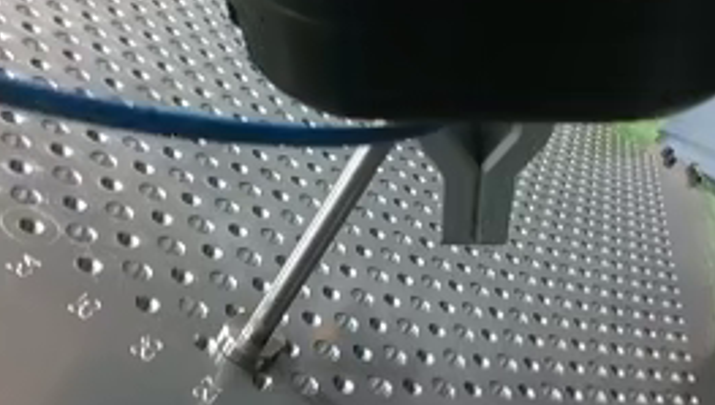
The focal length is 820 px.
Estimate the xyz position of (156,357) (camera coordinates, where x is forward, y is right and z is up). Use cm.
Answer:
(22.6, -5.3, -4.1)

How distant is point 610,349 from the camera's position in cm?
37.0

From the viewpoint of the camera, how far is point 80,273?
0.782 feet

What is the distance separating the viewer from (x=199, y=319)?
0.25 metres

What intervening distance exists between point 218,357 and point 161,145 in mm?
107

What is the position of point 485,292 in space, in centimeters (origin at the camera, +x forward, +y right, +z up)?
(35.5, 5.5, -3.9)

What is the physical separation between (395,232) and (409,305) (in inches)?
2.07

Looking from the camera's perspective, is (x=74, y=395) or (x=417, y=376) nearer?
(x=74, y=395)

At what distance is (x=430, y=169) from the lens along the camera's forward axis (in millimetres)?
439

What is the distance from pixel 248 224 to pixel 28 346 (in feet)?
0.35

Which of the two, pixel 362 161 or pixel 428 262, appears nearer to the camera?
pixel 362 161

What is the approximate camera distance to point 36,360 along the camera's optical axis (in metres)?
0.21

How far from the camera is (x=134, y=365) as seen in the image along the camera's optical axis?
220mm

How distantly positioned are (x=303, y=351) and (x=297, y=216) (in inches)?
3.13

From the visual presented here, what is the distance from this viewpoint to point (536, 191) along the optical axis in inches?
19.59

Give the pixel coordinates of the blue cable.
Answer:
(101, 110)

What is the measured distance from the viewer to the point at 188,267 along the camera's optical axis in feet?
0.87

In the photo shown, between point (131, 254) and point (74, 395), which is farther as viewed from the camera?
point (131, 254)

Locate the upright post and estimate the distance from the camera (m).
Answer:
[305, 248], 0.230 m
